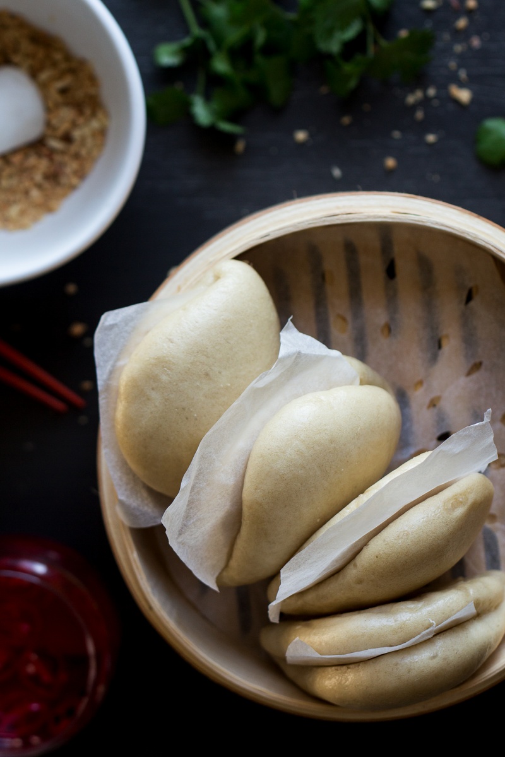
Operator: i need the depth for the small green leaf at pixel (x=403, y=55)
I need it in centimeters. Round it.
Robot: 54 cm
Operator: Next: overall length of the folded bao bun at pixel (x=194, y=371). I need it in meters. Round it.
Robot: 0.09 m
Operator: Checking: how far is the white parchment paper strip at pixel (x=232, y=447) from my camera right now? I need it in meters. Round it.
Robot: 0.42 m
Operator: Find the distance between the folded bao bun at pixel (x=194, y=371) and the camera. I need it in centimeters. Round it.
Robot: 43 cm
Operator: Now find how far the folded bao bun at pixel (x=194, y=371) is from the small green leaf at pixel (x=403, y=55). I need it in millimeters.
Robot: 225 mm
